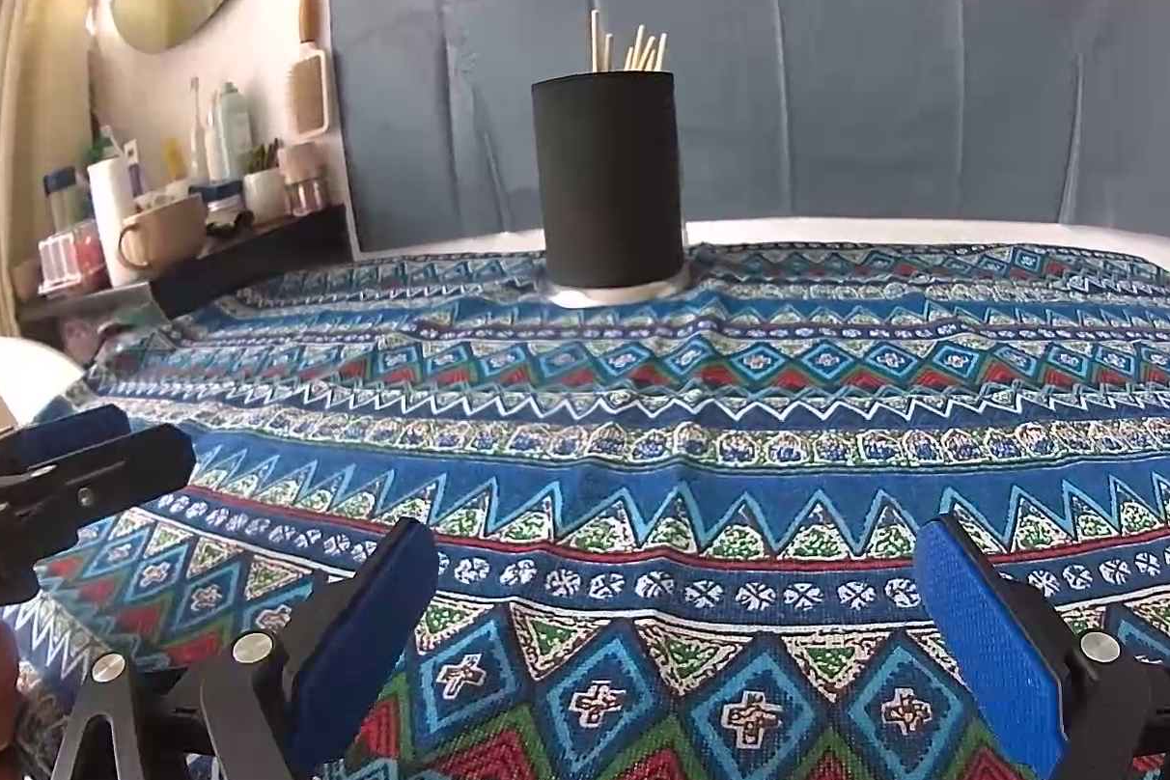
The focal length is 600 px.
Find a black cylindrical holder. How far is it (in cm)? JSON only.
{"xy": [608, 151], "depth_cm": 39.0}
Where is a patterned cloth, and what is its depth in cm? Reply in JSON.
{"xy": [678, 709], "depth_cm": 12.5}
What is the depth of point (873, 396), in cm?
26.8
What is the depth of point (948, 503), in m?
0.19
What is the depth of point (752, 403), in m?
0.27
